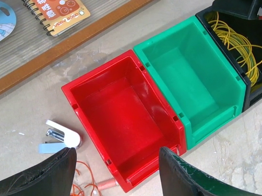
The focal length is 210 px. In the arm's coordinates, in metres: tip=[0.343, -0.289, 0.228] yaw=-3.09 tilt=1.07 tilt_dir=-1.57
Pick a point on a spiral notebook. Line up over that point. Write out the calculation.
Spiral notebook: at (60, 12)
Where the gripper would land: (112, 159)
Error right in the picture ≈ -0.095 m
Error up in the picture ≈ 0.254 m
Picture right, in the arm's axes = (cos(yaw), sin(yaw)) = (cos(-3.09), sin(-3.09)) = (-0.999, -0.052)
Picture up, in the arm's axes = (-sin(yaw), cos(yaw)) = (0.052, -0.999)
Move = error right · picture right + error up · picture up = -0.095 · (-0.999, -0.052) + 0.254 · (0.052, -0.999) = (0.108, -0.249) m
New position = tip + move = (0.343, -0.289) + (0.108, -0.249) = (0.451, -0.538) m
Distance to move = √(0.108² + (-0.249)²) = 0.271 m
Lined up before the move (within 0.02 m)? 0.271 ≥ 0.02, so no
